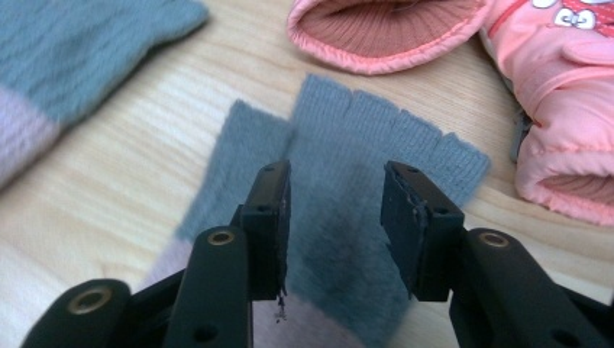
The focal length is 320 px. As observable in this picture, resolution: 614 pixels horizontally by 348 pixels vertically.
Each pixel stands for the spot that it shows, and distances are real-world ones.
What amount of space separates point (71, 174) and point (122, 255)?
0.049 m

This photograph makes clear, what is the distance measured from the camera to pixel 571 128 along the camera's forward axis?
0.376ft

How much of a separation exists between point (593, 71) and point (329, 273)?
5.05 inches

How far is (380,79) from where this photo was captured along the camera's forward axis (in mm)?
173

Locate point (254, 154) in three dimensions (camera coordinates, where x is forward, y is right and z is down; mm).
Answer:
(123, -20, -7)

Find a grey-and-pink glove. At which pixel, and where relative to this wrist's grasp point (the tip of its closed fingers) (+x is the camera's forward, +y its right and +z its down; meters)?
(348, 180), offset (-0.003, 0.006, -0.004)

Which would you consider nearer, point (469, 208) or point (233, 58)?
point (469, 208)

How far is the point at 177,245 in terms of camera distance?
13.1cm

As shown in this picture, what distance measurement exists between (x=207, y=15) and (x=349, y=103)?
0.112 m

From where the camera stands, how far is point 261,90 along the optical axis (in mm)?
168

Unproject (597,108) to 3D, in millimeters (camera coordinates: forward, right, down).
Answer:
(113, 105, -24)

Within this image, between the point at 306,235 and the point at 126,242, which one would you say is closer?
the point at 306,235

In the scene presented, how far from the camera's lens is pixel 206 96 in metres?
0.166

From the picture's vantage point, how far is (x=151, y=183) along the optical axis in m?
0.143

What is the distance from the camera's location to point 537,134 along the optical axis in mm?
125

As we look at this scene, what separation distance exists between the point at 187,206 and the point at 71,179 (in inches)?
2.22

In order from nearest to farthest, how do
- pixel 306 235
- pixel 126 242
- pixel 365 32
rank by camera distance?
pixel 306 235 → pixel 126 242 → pixel 365 32

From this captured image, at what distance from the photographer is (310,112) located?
128mm
